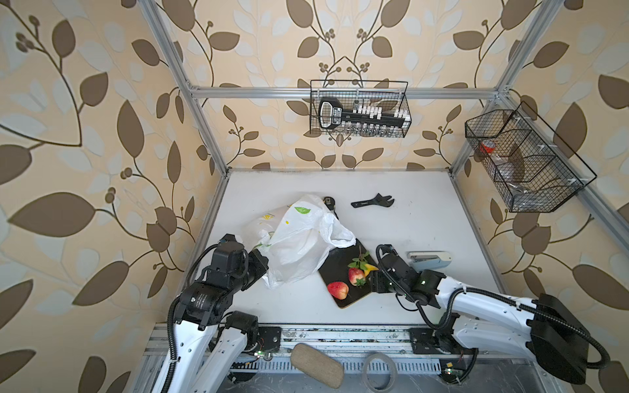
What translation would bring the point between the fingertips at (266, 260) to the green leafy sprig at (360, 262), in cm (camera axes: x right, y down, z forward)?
30.3, 4.3, 13.3
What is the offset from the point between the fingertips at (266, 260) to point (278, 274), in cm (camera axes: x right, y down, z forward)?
2.4, 6.0, 5.4
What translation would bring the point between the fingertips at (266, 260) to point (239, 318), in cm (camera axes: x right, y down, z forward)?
-6.3, 15.0, -5.1
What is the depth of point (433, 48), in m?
0.83
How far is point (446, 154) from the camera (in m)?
1.19
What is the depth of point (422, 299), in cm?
58.4
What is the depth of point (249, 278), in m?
0.59
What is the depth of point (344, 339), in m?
0.76
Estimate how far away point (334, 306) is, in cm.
82.0
